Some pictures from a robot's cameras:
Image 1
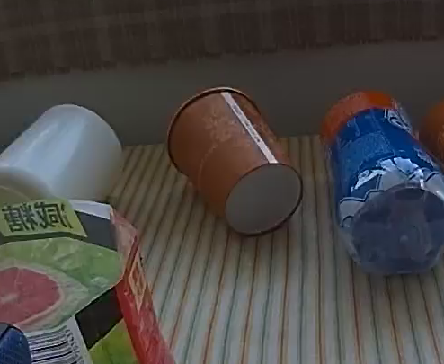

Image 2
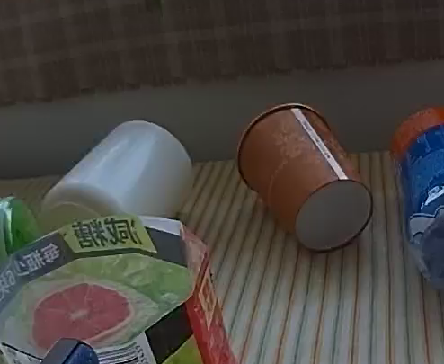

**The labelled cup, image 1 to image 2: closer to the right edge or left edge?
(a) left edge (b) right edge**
b

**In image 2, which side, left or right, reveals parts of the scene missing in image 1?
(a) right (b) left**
b

